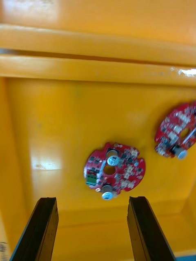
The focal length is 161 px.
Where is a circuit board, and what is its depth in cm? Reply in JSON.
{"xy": [114, 171], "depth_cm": 24.6}
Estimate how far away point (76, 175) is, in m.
0.243
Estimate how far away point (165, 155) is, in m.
0.246
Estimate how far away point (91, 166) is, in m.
0.236
